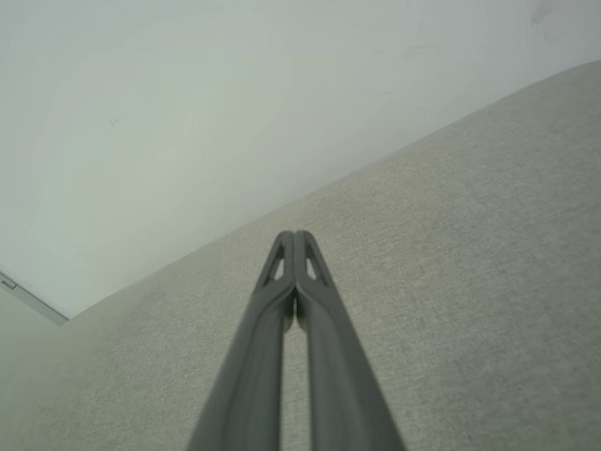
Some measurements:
> how about pixel <501, 316>, is it farther than 90mm from the camera
Return a boolean.
true
> Camera distance of pixel <201, 51>? Answer in millimeters.
519
> Estimate depth: pixel <68, 125>. Answer in millimeters.
597
> Depth estimate for pixel <438, 344>, please. Answer in millimeters.
185
> What's the distance between pixel <201, 51> and pixel <215, 336>? Answer in millimeters.
474
> Estimate the true distance between pixel <501, 42> and pixel <166, 347>. Answer in millimeters.
668
